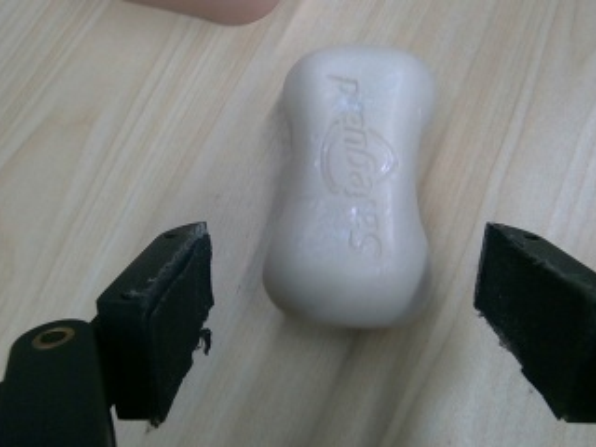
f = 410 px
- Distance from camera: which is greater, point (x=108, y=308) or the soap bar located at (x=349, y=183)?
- the soap bar located at (x=349, y=183)
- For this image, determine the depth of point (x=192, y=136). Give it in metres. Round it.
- roughly 0.16 m
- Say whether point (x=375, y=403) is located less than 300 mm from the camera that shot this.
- yes
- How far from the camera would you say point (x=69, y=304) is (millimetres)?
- roughly 150 mm
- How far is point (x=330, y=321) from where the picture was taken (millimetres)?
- roughly 116 mm
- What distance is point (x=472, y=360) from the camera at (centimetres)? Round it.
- roughly 13 cm
